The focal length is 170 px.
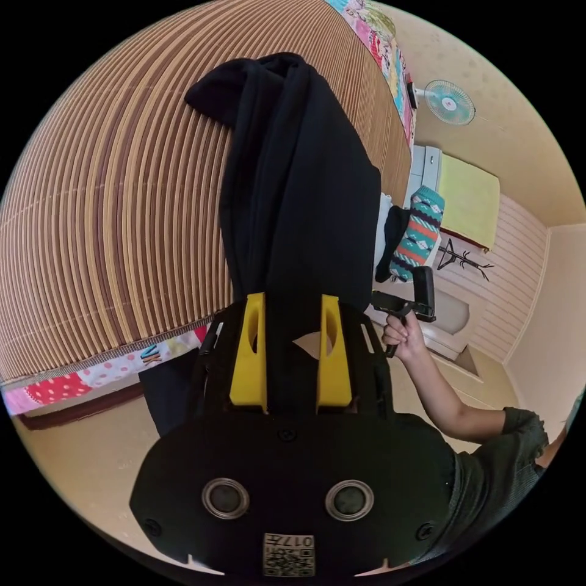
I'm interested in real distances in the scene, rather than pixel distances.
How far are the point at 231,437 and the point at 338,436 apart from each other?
1.39 inches

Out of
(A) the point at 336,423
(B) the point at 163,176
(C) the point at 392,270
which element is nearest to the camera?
(A) the point at 336,423

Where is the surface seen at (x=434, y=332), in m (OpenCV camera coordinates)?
(1.853, 0.443, 1.835)

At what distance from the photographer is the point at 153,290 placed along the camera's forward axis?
0.465 ft

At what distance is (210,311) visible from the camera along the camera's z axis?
212 millimetres

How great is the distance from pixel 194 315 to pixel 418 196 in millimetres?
750

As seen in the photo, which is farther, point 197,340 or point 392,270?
point 392,270

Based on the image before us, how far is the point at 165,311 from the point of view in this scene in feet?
0.525

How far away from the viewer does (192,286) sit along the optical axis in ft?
0.586

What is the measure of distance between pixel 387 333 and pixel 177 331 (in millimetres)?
355

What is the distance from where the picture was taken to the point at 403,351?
12.34 inches

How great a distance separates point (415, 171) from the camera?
1231 millimetres

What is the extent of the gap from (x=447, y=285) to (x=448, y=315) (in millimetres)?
405

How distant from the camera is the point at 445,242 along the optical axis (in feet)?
4.839

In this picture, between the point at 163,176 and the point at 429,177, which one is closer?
the point at 163,176

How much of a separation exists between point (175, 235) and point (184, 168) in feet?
0.224

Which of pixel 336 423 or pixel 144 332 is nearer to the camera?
pixel 336 423

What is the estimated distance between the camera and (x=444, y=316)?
69.71 inches

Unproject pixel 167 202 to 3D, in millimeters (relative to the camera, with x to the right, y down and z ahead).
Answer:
(-120, -91, 118)

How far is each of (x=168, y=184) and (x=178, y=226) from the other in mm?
43

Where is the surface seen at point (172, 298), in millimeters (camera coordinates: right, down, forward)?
(-138, -1, 163)

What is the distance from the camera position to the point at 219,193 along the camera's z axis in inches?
6.17

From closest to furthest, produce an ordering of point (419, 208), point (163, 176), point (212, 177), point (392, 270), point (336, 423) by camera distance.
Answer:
point (336, 423)
point (163, 176)
point (212, 177)
point (419, 208)
point (392, 270)
